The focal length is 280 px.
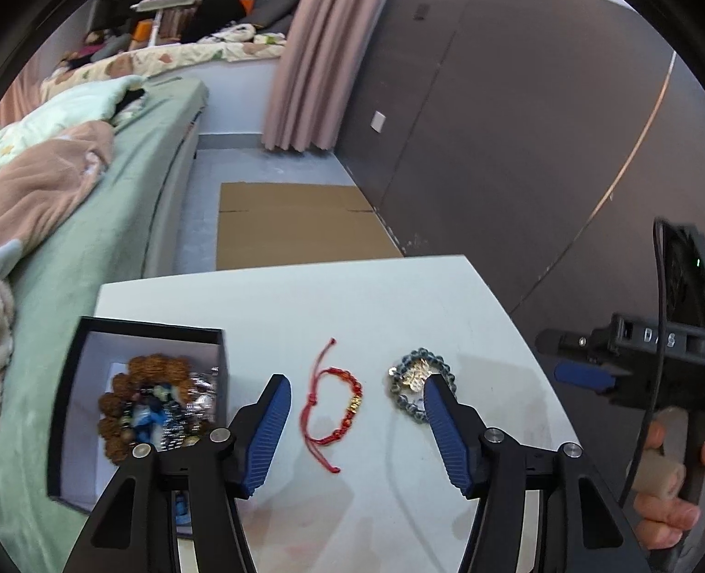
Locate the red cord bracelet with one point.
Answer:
[335, 410]

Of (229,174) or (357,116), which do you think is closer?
(229,174)

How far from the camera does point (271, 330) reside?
22.4 centimetres

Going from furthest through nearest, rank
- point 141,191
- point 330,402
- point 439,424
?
point 141,191 > point 330,402 > point 439,424

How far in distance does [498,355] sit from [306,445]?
0.720ft

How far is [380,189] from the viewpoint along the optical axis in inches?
47.86

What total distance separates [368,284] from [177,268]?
74.5 centimetres

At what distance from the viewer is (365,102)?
1254 mm

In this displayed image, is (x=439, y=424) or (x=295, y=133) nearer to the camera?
(x=439, y=424)

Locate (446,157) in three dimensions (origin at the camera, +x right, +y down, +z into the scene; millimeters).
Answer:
(310, -432, 838)

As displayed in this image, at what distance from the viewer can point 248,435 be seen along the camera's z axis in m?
0.070

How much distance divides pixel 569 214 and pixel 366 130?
1.083 m

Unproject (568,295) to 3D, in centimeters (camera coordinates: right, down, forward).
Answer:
(49.7, 1.2, 51.4)

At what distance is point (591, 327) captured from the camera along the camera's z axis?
1.505 feet

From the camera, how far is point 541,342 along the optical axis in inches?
6.26

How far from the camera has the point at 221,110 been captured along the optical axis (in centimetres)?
122.7

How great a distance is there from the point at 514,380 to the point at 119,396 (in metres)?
0.352

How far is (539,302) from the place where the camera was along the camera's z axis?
1.936ft
